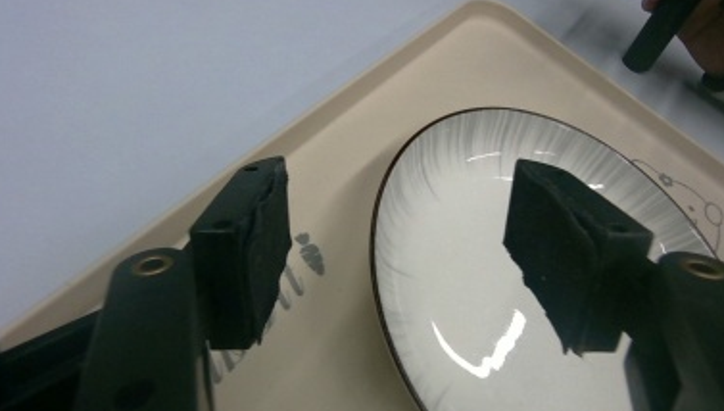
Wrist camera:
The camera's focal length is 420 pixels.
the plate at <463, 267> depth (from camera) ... 20 cm
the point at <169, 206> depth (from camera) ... 17 cm
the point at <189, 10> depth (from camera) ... 24 cm
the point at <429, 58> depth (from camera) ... 27 cm
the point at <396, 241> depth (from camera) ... 19 cm
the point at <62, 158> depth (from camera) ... 17 cm
